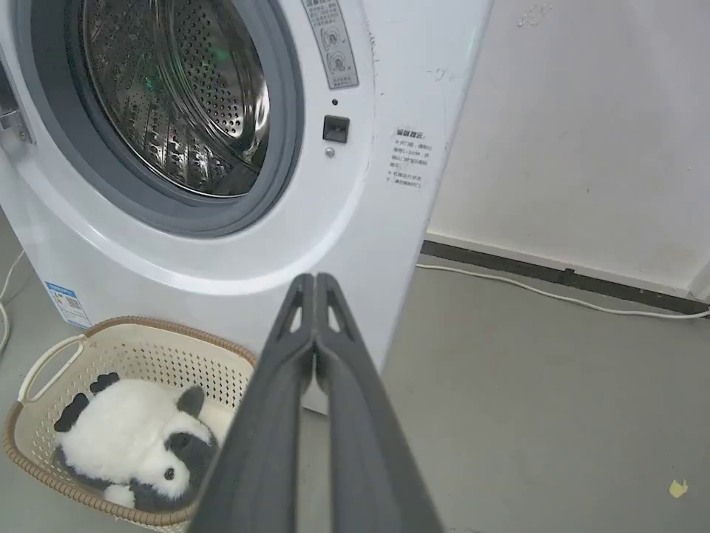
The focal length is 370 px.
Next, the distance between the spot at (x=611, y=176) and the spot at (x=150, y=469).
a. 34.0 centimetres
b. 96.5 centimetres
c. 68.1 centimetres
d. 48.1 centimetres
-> b.
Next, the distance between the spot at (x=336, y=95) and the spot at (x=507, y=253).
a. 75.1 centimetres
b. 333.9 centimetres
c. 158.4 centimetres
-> a.
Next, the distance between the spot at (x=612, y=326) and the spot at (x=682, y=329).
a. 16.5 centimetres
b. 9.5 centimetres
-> a.
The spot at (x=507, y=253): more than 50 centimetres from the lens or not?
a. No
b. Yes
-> b.
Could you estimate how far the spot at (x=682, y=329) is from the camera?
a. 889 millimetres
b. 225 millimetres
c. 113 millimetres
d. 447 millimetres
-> a.
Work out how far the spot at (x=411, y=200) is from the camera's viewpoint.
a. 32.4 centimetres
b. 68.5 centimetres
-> a.
